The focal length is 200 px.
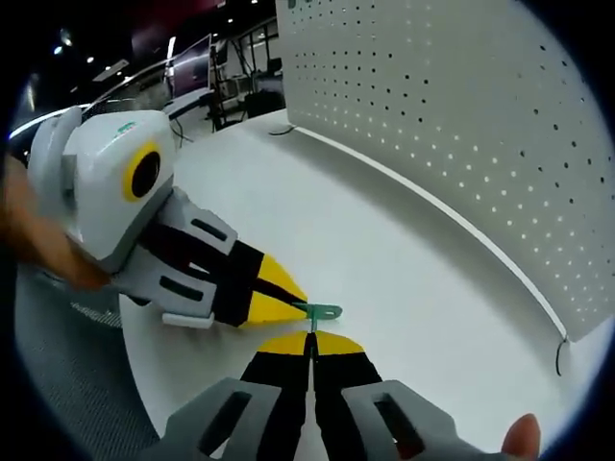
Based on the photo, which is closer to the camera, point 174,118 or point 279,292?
point 279,292

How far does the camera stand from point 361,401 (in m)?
0.046

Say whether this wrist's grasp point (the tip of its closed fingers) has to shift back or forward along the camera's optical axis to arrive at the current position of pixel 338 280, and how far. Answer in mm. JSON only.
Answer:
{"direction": "forward", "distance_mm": 51}

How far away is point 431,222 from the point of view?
21.7 cm

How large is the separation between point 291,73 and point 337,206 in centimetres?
31.4

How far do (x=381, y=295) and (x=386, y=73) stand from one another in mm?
260

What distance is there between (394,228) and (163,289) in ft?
0.719

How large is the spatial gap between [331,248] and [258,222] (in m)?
0.091

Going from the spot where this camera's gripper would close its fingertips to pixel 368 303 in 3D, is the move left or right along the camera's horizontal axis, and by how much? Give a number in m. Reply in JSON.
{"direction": "right", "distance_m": 0.038}

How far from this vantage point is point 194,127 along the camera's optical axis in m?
3.249

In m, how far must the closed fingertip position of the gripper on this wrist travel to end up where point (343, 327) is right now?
0.032

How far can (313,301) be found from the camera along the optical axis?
0.548 ft

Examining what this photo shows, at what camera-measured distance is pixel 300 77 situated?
30.3 centimetres

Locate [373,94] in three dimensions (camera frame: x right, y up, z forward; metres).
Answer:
(0.085, 0.196, 0.219)

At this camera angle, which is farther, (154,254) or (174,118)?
(174,118)

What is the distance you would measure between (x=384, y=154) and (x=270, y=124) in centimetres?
33.9

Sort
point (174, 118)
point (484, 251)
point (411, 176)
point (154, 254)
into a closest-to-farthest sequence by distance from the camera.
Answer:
point (154, 254)
point (484, 251)
point (411, 176)
point (174, 118)

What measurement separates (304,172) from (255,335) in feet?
0.769

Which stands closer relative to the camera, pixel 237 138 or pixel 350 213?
pixel 350 213

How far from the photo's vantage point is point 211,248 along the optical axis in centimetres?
11.9

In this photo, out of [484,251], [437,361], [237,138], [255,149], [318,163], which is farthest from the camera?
[237,138]

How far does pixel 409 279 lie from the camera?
0.173 meters

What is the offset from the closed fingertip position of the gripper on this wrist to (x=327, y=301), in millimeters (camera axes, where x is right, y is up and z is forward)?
(2, 1, 39)

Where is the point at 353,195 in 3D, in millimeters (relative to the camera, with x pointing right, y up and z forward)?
(54, 54, 253)

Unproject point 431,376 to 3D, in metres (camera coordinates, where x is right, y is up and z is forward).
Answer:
(0.097, -0.111, 0.113)

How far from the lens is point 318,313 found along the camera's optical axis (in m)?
0.145

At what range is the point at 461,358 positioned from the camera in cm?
11.5
